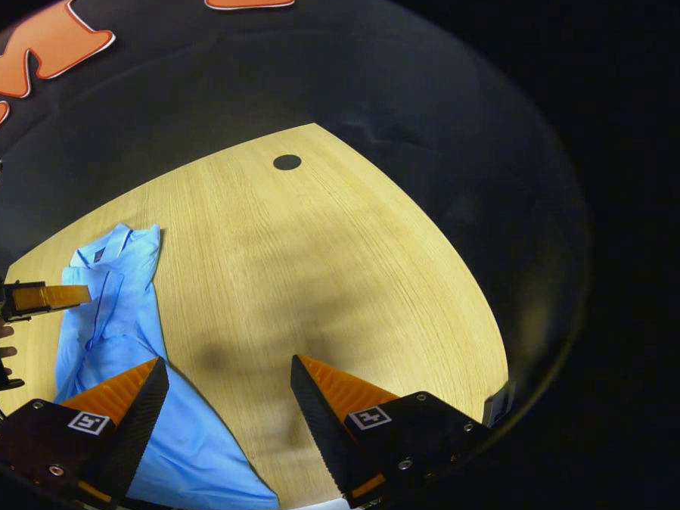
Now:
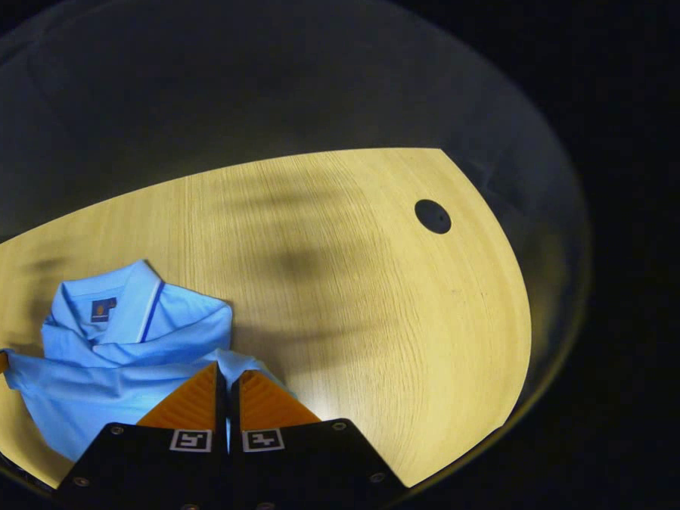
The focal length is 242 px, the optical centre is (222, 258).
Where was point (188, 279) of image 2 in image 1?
[143, 226]
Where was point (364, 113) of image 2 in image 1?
[228, 119]
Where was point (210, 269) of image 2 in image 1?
[153, 219]
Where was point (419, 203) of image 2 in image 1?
[277, 158]
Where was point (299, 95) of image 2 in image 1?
[183, 123]
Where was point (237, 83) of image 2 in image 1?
[149, 127]
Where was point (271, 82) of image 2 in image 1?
[166, 121]
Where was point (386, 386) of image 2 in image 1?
[248, 249]
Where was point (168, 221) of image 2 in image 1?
[134, 206]
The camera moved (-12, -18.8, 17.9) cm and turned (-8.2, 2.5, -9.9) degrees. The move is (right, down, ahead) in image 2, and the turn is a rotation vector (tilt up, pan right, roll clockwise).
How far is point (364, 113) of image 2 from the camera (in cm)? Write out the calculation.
Match in image 1: (228, 119)
Lens distortion: too large to triangulate
Depth by eye ≈ 21.2 cm
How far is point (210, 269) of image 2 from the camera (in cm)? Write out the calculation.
Match in image 1: (153, 219)
Lens distortion: too large to triangulate
Depth by eye ≈ 25.6 cm
